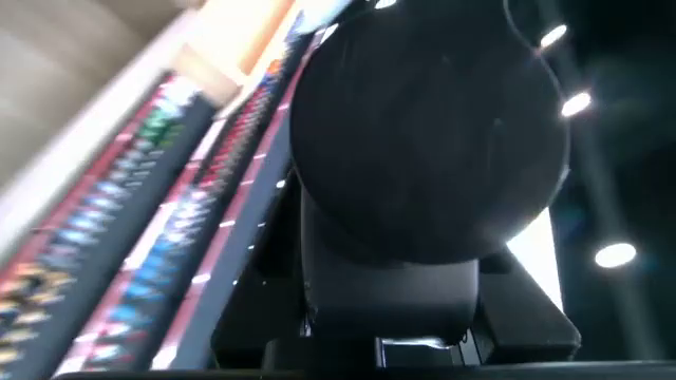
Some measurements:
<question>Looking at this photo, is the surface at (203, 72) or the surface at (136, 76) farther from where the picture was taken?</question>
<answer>surface at (203, 72)</answer>
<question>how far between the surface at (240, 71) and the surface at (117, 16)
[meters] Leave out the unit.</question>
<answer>0.284</answer>
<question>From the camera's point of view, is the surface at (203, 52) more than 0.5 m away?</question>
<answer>Yes</answer>
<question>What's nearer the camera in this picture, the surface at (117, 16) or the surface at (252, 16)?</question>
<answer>surface at (117, 16)</answer>
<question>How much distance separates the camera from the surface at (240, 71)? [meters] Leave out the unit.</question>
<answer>0.875</answer>
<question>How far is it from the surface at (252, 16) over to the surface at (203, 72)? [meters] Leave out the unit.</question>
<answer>0.246</answer>
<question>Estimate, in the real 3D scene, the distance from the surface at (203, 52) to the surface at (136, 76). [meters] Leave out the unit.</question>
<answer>0.251</answer>
